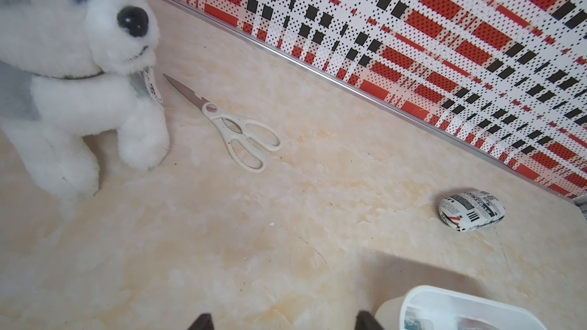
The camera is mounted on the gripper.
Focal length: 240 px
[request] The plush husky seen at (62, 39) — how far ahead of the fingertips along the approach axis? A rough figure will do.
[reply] That'd be 10 cm.
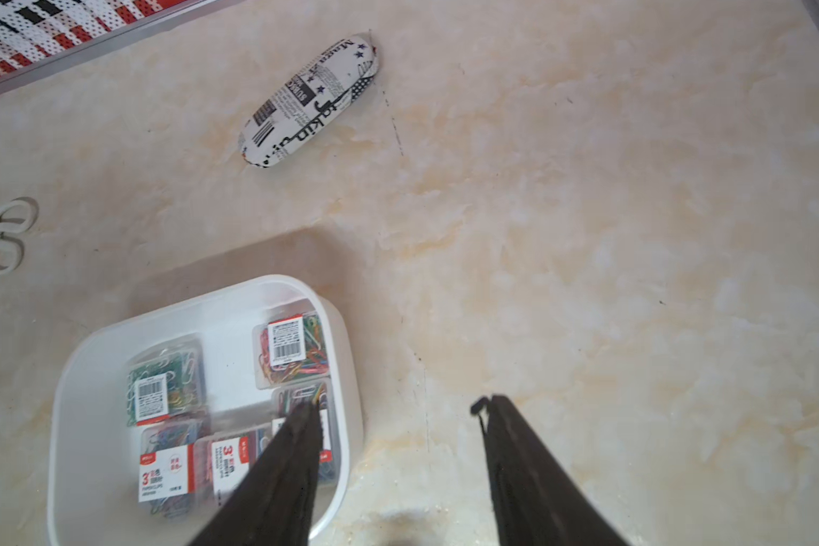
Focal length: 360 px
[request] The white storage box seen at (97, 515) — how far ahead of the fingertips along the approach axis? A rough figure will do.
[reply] That'd be 10 cm.
